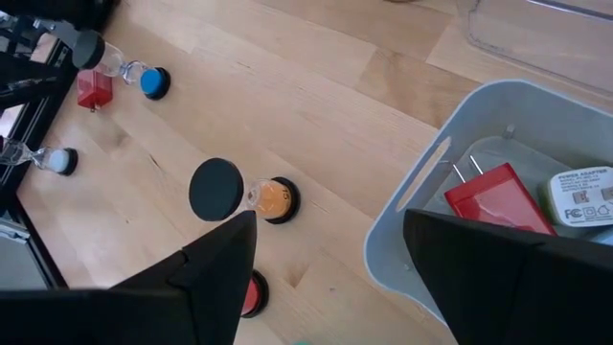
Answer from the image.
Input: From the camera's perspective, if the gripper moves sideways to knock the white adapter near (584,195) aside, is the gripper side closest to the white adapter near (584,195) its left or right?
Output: Right
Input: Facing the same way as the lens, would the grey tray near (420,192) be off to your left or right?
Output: Right
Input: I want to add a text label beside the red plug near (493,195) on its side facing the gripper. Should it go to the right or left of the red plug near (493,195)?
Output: Left
